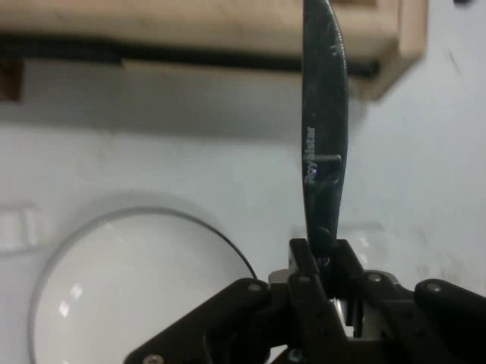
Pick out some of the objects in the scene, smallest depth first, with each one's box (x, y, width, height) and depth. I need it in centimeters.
1. wooden box: [0, 0, 428, 99]; 27.9 cm
2. white plate: [30, 209, 221, 155]; 38.1 cm

